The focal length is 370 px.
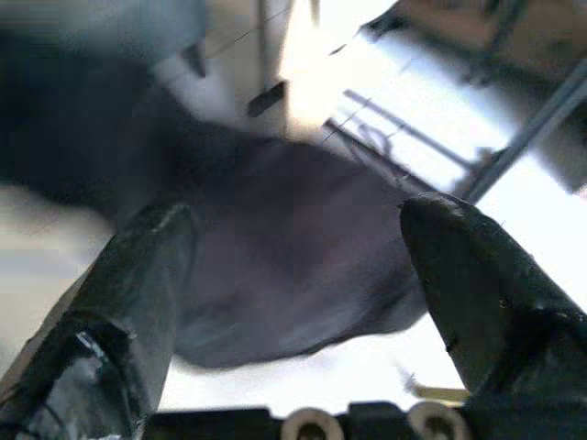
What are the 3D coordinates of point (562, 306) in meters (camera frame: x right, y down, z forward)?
(0.043, 0.014, 0.058)

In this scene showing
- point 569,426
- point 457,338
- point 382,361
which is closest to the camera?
point 569,426

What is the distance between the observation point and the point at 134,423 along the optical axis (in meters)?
0.07

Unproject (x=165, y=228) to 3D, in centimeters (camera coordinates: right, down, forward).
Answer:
(-2.7, 0.3, 7.8)

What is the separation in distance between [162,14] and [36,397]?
1.02 m

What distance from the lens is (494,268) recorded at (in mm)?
65

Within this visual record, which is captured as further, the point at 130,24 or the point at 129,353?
the point at 130,24

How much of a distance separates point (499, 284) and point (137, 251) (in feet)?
0.21

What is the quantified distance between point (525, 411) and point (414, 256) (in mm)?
55

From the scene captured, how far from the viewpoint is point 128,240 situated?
2.79 inches

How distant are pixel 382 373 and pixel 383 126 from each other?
66.4cm

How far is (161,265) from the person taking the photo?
0.07 meters

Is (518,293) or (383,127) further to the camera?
(383,127)

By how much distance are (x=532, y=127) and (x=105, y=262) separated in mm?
768

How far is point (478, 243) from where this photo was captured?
7.0 cm

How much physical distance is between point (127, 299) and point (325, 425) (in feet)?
0.12

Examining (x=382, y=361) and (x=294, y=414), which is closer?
(x=294, y=414)

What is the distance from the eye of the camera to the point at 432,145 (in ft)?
3.44

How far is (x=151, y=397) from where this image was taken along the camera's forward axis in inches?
2.74

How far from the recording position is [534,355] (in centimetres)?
6.1

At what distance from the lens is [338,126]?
1.06 metres

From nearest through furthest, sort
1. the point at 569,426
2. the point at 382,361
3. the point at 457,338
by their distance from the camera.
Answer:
the point at 569,426 → the point at 457,338 → the point at 382,361

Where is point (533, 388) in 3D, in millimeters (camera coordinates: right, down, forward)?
(40, 29, 62)
